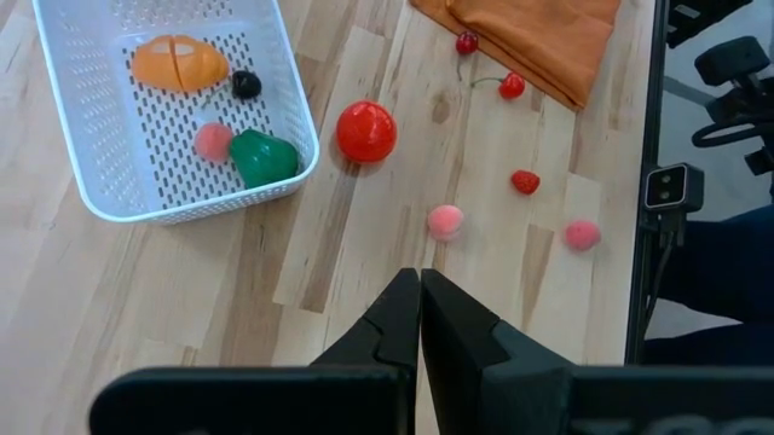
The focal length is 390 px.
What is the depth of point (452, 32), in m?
0.420
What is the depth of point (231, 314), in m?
0.323
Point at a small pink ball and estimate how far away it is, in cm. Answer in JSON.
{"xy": [582, 233], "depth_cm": 39.7}
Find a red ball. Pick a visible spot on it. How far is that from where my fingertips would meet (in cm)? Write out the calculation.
Where the fingertips would meet: at (426, 289), depth: about 11.0 cm
Red ball: at (367, 128), depth: about 33.8 cm
Forward = object depth - fingertip depth = 33.8 - 11.0 = 22.8 cm
Right of the fingertips: about -3.0 cm
Down from the fingertips: about -9.9 cm
Straight-line distance = sqrt(forward^2 + right^2 + down^2) = sqrt(22.8^2 + (-3.0)^2 + (-9.9)^2) = 25.0 cm
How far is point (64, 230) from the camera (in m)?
0.303
